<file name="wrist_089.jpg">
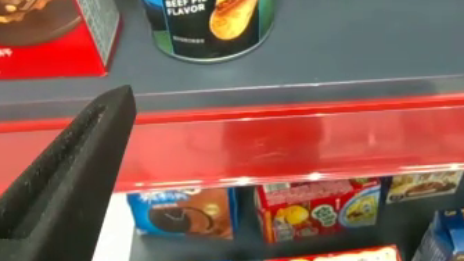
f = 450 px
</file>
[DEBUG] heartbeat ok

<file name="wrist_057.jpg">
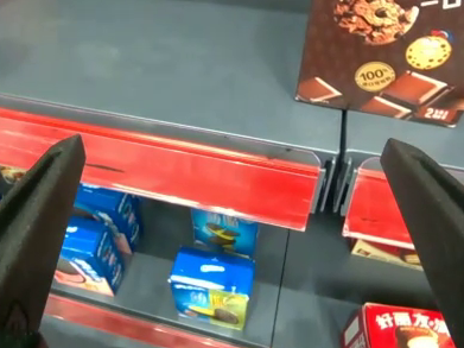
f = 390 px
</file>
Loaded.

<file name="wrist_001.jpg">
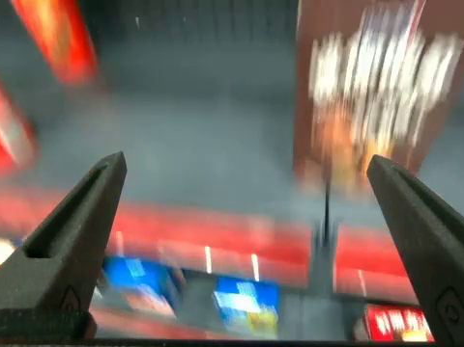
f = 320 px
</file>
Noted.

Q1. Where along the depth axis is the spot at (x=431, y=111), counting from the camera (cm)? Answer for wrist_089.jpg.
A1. The spot at (x=431, y=111) has a depth from the camera of 21 centimetres.

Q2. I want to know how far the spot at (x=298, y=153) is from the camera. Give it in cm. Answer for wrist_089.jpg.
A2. The distance from the camera to the spot at (x=298, y=153) is 22 centimetres.

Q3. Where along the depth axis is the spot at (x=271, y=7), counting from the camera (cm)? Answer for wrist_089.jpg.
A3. The camera sees the spot at (x=271, y=7) at a depth of 23 centimetres.

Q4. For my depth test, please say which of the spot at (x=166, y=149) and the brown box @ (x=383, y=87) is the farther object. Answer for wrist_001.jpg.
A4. Of the pair the spot at (x=166, y=149) and the brown box @ (x=383, y=87), the one farther out is the spot at (x=166, y=149).

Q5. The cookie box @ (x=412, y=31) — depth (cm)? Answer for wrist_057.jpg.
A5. The photo places the cookie box @ (x=412, y=31) at a depth of 18 centimetres.

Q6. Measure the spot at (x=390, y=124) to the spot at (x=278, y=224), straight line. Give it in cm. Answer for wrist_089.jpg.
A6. Straight-line distance, the spot at (x=390, y=124) to the spot at (x=278, y=224): 36 centimetres.

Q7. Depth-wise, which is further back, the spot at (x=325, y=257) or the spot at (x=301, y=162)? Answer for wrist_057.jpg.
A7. Checking the spot at (x=325, y=257) against the spot at (x=301, y=162), the farther from the camera turns out to be the spot at (x=325, y=257).

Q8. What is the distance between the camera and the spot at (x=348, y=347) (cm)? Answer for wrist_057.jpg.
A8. In camera coordinates, the spot at (x=348, y=347) has a depth of 52 centimetres.

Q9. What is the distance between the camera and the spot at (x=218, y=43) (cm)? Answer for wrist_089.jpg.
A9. The camera is separated from the spot at (x=218, y=43) by 22 centimetres.

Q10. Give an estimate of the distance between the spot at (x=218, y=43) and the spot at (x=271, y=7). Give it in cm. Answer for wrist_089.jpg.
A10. Measured point to point, the spot at (x=218, y=43) and the spot at (x=271, y=7) are 4 centimetres apart.

